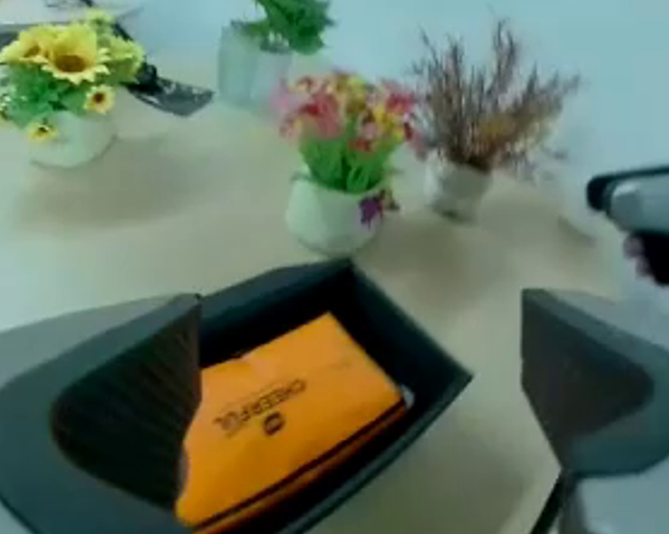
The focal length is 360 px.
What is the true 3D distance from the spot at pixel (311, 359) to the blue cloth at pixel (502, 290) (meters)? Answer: blue cloth not found
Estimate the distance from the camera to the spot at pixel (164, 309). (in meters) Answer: 0.082
